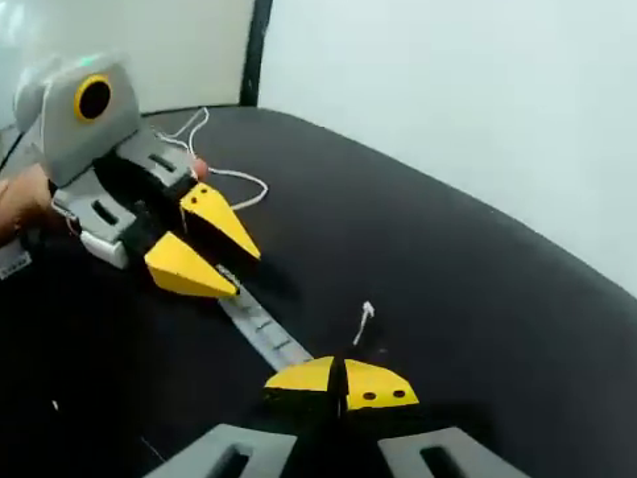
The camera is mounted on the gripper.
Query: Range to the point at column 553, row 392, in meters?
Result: I'd say 0.120 m.
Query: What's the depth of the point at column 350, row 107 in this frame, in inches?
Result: Estimated at 23.0 in.
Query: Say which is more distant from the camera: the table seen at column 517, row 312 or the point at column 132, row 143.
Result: The table seen at column 517, row 312 is the farther one.
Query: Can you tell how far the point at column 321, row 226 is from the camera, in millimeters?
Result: Roughly 267 mm.
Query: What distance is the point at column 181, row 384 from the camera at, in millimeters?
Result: Depth: 119 mm.
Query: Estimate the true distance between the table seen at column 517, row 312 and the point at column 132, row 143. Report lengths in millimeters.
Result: It's about 330 mm.
